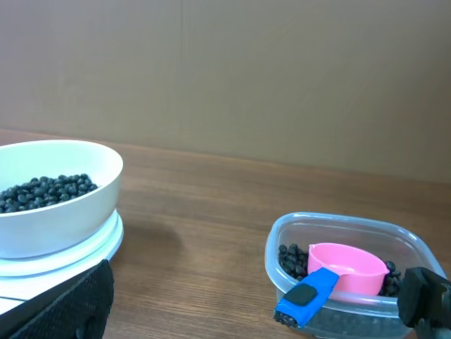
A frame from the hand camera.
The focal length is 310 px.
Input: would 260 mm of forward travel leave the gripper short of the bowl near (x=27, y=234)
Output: nope
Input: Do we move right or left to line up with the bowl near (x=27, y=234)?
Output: left
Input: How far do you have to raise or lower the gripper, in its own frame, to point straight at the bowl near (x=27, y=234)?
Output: down by 87 mm
